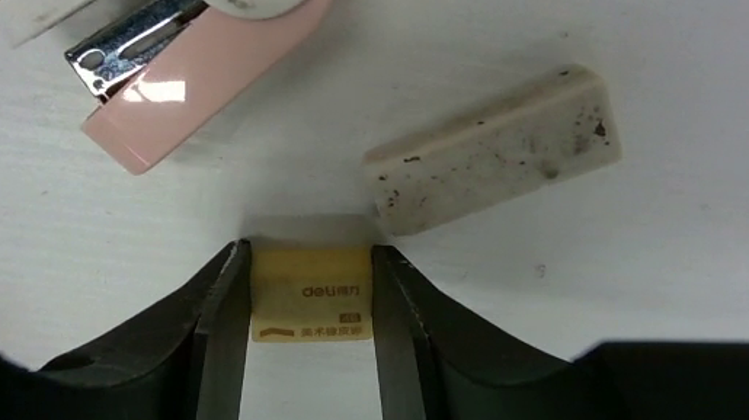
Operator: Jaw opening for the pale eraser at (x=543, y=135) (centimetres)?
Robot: 2 cm or so.
